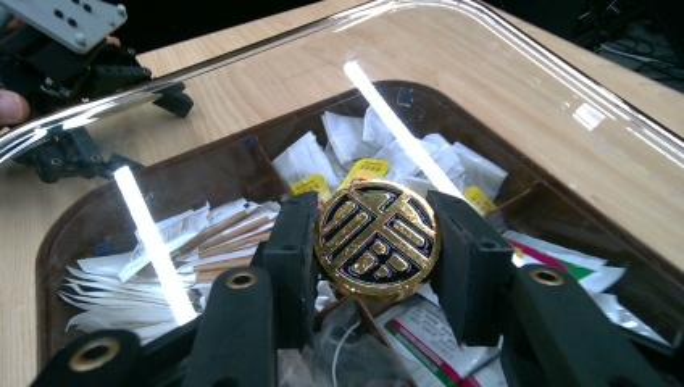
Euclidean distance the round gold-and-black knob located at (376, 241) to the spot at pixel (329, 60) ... 35cm
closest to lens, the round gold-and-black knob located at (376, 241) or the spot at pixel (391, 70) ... The round gold-and-black knob located at (376, 241)
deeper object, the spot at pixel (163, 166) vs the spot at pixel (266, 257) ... The spot at pixel (163, 166)
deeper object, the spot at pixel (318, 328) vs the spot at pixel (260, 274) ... The spot at pixel (318, 328)
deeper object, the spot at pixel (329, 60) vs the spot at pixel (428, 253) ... The spot at pixel (329, 60)
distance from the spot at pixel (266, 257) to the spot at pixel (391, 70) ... 35cm
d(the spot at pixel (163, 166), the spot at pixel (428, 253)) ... 18cm
